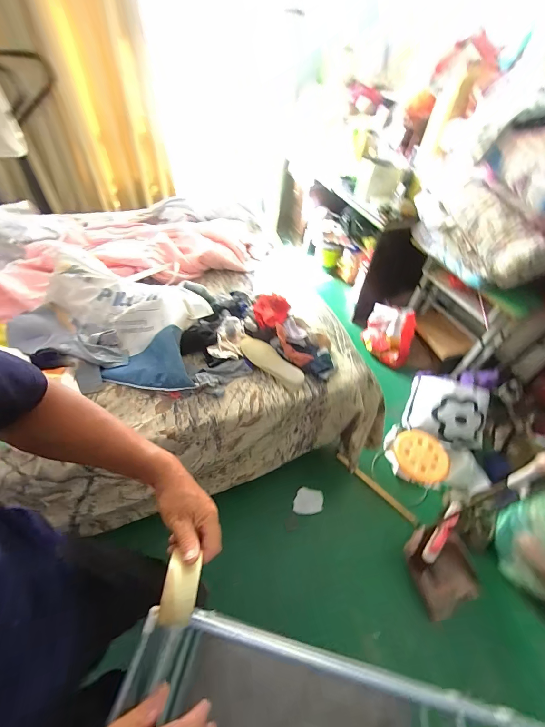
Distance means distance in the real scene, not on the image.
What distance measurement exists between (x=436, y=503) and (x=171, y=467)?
142.8 cm

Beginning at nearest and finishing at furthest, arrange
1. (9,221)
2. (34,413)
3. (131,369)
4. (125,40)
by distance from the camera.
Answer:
(34,413) < (131,369) < (9,221) < (125,40)

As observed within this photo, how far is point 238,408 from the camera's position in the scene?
2.994ft

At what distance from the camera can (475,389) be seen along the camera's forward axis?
1.437 meters

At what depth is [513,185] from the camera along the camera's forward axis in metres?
1.175

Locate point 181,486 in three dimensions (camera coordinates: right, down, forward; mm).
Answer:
(-128, 174, 420)

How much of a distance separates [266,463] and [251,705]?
0.665 metres

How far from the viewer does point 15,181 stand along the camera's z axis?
1.804 meters

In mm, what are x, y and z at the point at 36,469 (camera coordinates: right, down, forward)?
(-627, 281, 791)

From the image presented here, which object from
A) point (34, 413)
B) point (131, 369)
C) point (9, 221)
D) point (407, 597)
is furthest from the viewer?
point (9, 221)

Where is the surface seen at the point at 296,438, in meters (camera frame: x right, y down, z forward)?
(0.091, 0.286, 1.133)

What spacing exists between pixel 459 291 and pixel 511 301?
0.962 ft

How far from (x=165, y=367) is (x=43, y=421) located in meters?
0.526

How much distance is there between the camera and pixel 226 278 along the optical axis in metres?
1.344

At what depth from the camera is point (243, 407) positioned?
0.917 m

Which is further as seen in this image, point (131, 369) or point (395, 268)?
point (395, 268)

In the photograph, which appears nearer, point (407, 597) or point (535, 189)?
point (535, 189)

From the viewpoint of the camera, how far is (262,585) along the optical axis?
1.423 meters

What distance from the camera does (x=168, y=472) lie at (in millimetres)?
420

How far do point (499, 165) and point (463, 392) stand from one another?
965 millimetres

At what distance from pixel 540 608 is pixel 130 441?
2.140 m

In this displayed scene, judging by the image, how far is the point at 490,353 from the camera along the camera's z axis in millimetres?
1721

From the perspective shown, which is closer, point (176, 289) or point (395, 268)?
point (176, 289)
